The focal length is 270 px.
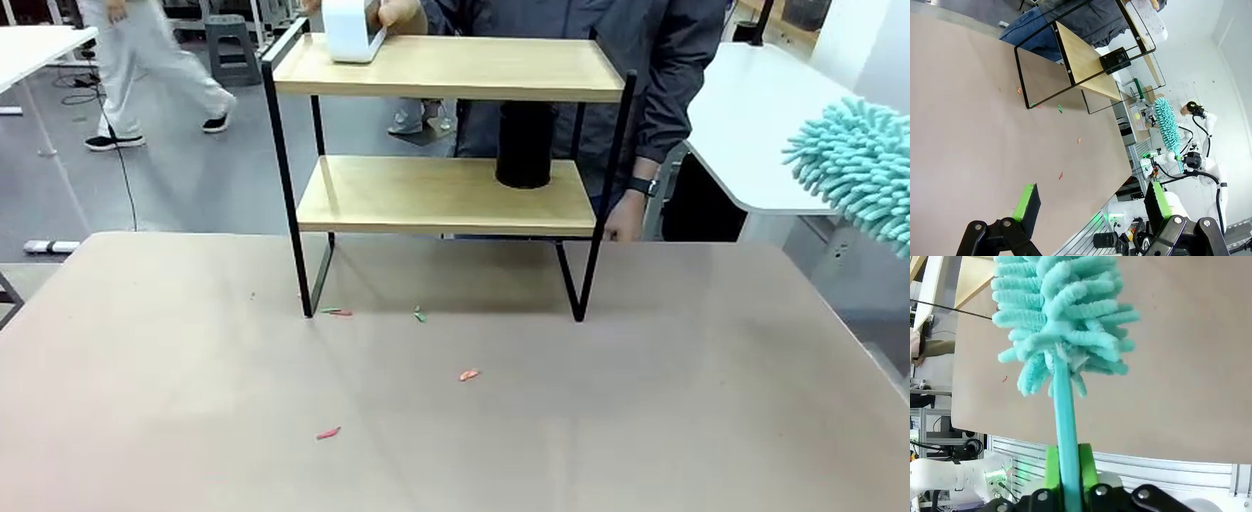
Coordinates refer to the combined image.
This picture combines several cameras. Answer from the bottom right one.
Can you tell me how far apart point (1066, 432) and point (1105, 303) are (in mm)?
68

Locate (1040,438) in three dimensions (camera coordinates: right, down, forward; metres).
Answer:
(-0.119, 0.164, 0.792)

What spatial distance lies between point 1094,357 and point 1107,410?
46.1 cm

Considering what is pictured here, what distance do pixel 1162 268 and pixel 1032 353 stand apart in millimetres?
468

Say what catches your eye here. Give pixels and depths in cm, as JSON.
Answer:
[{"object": "fluffy teal duster", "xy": [1057, 295], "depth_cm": 13.3}]

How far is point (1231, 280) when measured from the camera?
0.391 m

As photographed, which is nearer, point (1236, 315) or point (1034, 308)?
point (1034, 308)

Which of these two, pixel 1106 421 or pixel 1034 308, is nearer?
pixel 1034 308

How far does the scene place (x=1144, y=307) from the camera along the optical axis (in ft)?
1.763

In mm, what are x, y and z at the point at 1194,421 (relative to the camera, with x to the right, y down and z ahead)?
(195, 64, 438)

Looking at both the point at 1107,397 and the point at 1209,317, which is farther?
the point at 1107,397

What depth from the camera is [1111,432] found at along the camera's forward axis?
58.4 centimetres

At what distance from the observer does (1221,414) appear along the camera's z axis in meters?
0.402

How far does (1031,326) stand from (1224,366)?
36.9 centimetres

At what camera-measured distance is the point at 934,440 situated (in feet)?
8.257

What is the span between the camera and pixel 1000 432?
0.981m

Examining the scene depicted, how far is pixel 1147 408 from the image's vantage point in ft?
1.697

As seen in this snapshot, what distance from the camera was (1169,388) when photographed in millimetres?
484
